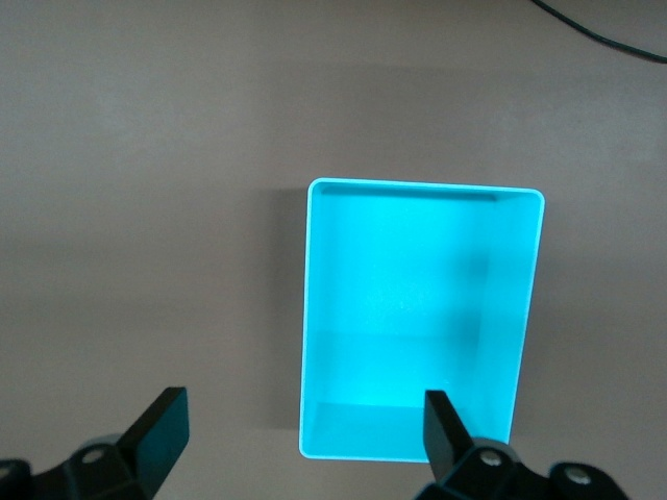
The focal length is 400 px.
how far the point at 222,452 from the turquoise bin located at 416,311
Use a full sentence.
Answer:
From the point at 222,452 to the turquoise bin located at 416,311 it is 32.9 cm.
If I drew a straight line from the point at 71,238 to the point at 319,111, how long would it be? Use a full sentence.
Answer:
As the crow flies, the point at 71,238 to the point at 319,111 is 34.7 cm.
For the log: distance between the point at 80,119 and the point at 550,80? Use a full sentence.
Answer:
The point at 80,119 and the point at 550,80 sit about 55.9 cm from each other.
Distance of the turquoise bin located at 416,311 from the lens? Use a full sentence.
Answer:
The distance between the lens and the turquoise bin located at 416,311 is 52.1 cm.
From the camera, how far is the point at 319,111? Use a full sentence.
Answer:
In this image, the depth of the point at 319,111 is roughly 47.6 cm.
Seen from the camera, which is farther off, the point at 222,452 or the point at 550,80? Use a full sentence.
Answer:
Looking at the point at 222,452 and the point at 550,80, the one further back is the point at 222,452.
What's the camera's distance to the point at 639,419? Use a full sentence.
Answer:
From the viewpoint of this photo, the point at 639,419 is 54.1 cm away.
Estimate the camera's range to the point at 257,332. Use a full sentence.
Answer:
The camera depth at the point at 257,332 is 52.2 cm.
